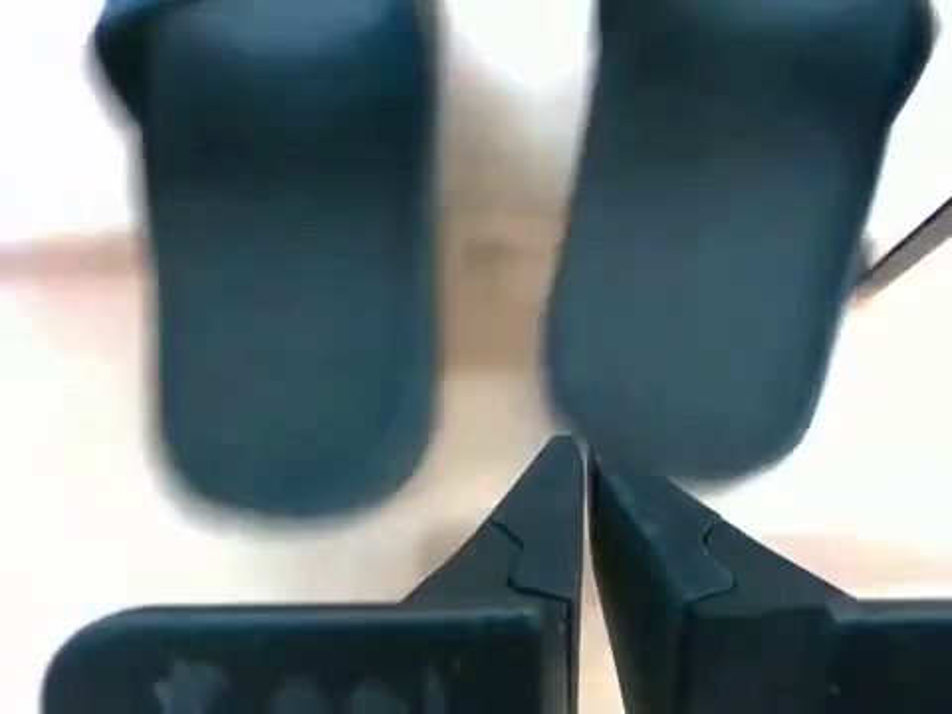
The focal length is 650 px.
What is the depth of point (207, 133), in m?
0.164
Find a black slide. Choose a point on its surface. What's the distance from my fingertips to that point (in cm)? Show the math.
Where the fingertips would meet: at (599, 467), depth: about 10.9 cm
Black slide: at (272, 88), depth: about 16.2 cm
Ahead = object depth - fingertip depth = 16.2 - 10.9 = 5.3 cm
Right of the fingertips: about -7.8 cm
Down from the fingertips: about -8.7 cm
Distance = sqrt(ahead^2 + right^2 + down^2) = sqrt(5.3^2 + (-7.8)^2 + (-8.7)^2) = 12.8 cm
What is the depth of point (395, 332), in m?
0.172
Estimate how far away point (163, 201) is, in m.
0.168
